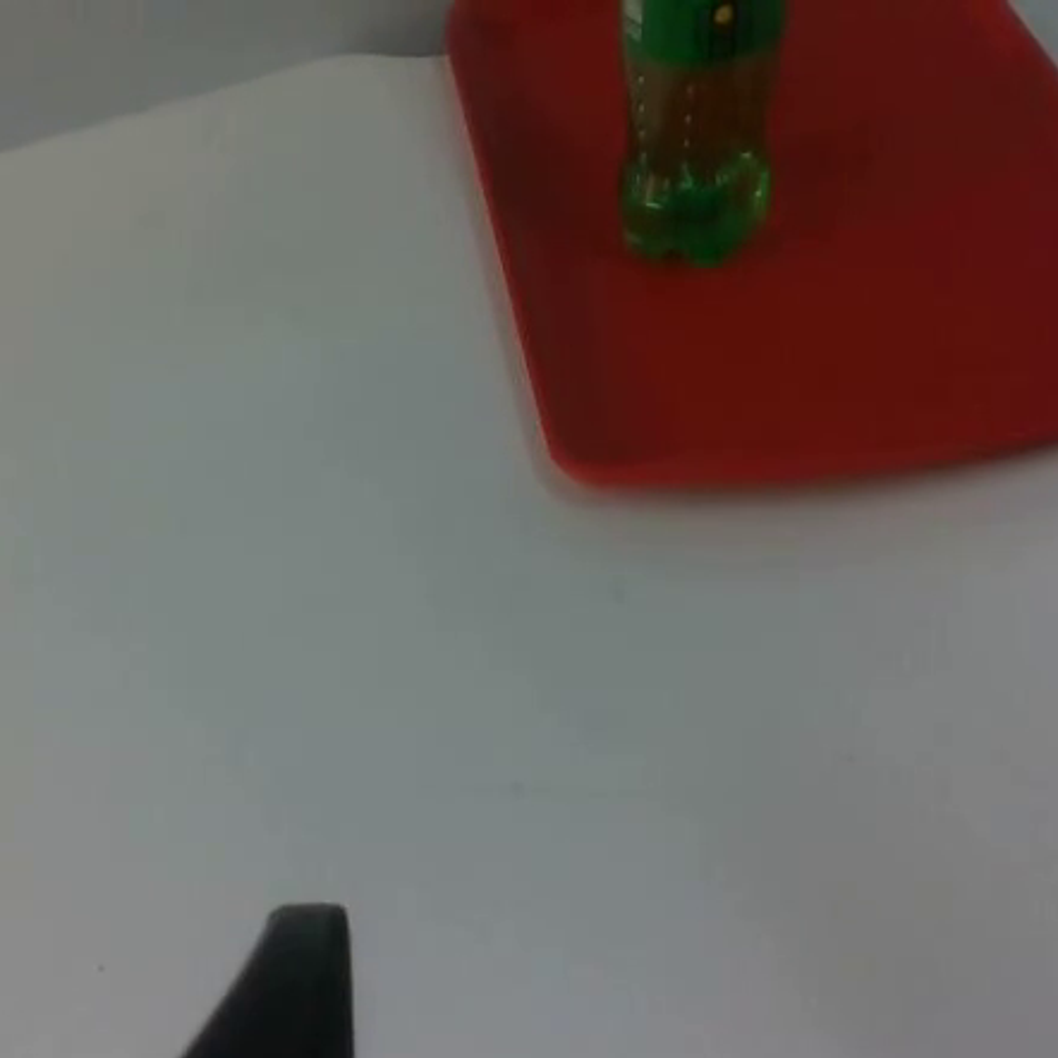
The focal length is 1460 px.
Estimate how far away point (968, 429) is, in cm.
53.5
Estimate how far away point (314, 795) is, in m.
0.477
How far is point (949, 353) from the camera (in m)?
0.564
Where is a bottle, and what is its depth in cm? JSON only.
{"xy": [700, 58], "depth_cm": 53.6}
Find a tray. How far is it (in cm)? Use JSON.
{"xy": [934, 305], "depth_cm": 58.1}
